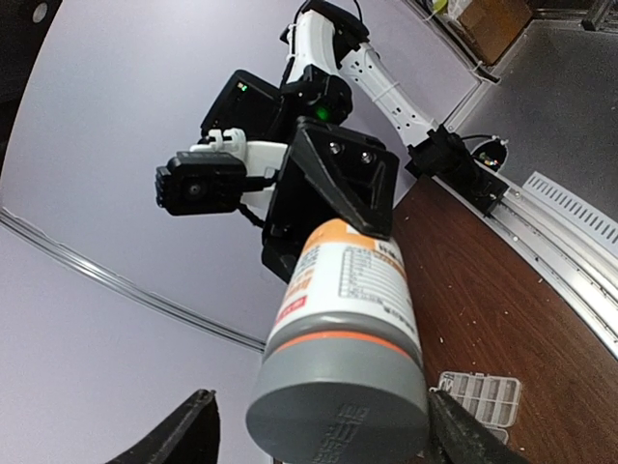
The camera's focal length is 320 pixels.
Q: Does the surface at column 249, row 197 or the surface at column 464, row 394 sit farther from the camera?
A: the surface at column 464, row 394
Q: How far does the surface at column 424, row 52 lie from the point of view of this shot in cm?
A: 64 centimetres
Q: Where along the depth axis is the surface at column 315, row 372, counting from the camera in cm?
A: 7 centimetres
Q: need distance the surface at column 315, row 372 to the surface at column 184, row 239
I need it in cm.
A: 81 centimetres
